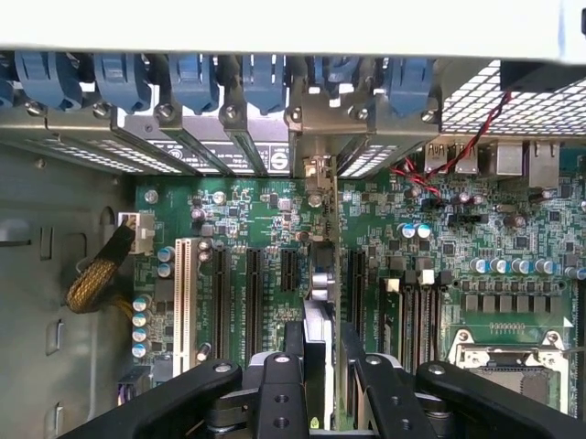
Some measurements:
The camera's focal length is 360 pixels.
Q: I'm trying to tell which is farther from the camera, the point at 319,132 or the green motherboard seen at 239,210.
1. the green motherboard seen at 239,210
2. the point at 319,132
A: 1.
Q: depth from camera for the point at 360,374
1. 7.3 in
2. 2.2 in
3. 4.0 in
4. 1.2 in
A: 3.
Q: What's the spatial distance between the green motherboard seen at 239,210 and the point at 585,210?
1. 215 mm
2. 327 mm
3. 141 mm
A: 1.
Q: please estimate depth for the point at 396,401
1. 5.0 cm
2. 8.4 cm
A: 2.
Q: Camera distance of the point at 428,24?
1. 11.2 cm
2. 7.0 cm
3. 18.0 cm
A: 2.
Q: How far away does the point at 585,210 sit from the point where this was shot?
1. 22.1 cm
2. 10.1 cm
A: 1.
